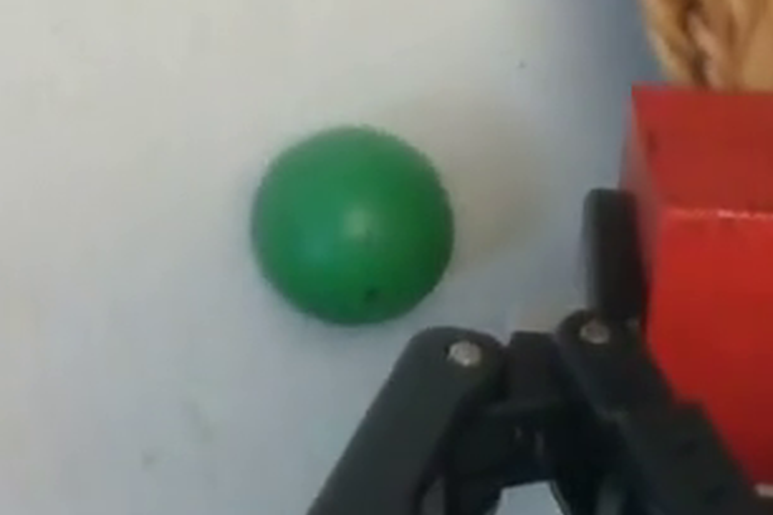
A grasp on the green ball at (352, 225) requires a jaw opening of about 4.3 centimeters.
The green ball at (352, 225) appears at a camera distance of 32.2 centimeters.
